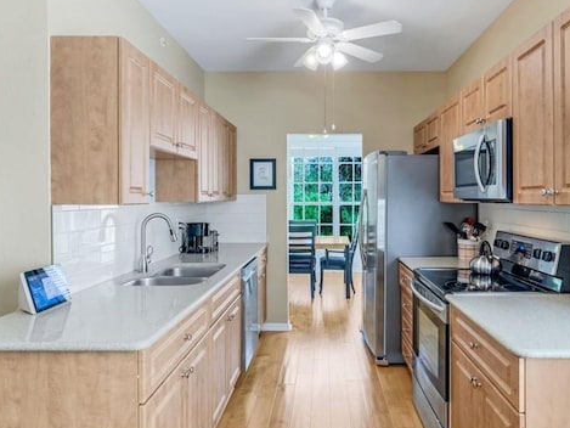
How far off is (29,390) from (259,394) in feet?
5.91

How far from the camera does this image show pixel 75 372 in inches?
60.4

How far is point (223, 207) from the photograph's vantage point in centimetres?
453

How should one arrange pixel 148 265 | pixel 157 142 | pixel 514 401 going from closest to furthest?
pixel 514 401
pixel 157 142
pixel 148 265

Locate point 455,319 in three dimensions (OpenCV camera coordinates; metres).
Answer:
(0.83, 0.51, 2.01)

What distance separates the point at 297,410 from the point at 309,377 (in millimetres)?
508

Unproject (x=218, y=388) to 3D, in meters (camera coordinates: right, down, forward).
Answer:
(-0.38, 1.01, 2.54)

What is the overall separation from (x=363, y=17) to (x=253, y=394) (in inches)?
112

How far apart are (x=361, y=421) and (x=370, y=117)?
2900mm

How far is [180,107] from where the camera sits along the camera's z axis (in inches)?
111

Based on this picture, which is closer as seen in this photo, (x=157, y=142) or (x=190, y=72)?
(x=157, y=142)

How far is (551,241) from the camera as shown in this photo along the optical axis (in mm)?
2156

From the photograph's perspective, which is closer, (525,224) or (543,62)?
(543,62)

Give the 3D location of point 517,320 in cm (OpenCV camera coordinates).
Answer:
(93, 43, 163)

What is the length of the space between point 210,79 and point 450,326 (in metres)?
3.52

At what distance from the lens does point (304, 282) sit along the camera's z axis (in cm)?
704

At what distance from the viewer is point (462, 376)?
1.91 meters

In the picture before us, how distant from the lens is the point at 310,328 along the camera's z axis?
453cm

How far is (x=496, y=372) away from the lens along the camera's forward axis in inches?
60.4

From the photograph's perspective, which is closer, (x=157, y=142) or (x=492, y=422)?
(x=492, y=422)

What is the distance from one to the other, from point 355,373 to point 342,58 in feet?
7.80

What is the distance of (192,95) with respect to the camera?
3.05m

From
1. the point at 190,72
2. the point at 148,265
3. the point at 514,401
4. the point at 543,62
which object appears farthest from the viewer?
the point at 190,72
